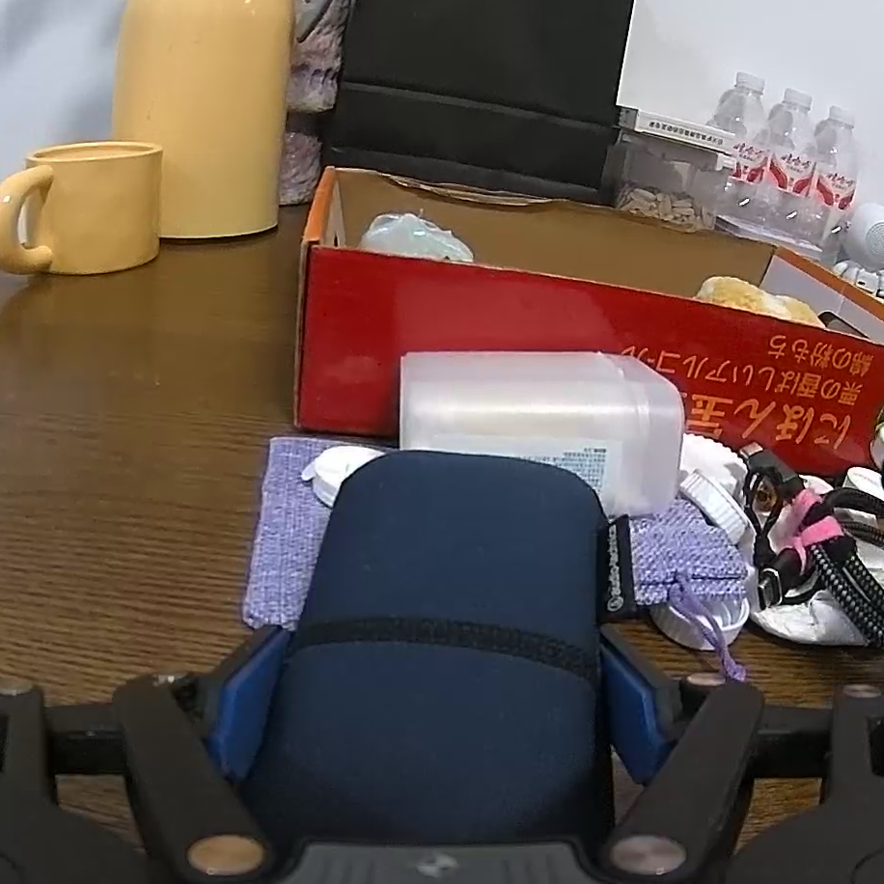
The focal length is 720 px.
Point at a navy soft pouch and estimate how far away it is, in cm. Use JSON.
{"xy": [435, 704], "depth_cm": 11.6}
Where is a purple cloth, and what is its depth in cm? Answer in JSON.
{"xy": [676, 547], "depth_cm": 20.4}
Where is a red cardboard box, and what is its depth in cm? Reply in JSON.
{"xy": [628, 294], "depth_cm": 24.5}
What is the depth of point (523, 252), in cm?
46.0
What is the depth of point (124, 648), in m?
0.163
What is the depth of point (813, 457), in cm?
29.8
